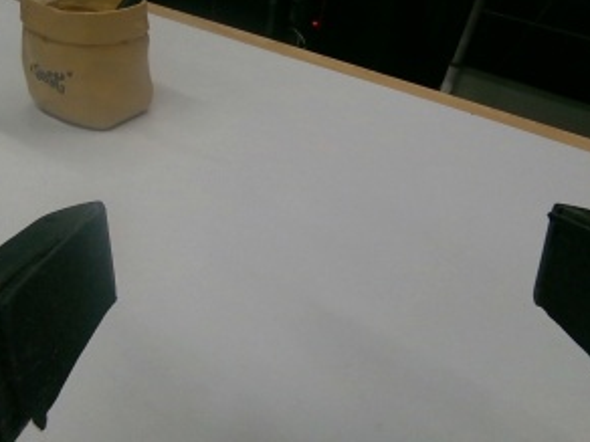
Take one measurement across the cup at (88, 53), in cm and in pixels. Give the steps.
True size ~ 7.8 cm
Opposite edges: (22, 57), (146, 51)
Size in the image = sqrt((146 - 22)**2 + (57 - 51)**2) = 124 px
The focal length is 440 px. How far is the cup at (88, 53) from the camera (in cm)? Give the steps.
Distance from the camera = focal length * true size / size in the image = 440 * 7.8 / 124 = 27.7 cm
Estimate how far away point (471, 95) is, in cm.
161.4
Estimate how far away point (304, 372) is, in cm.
17.0
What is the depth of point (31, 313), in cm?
6.3
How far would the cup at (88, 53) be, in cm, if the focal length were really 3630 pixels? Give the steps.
Distance from the camera = focal length * true size / size in the image = 3630 * 7.8 / 124 = 228.3 cm
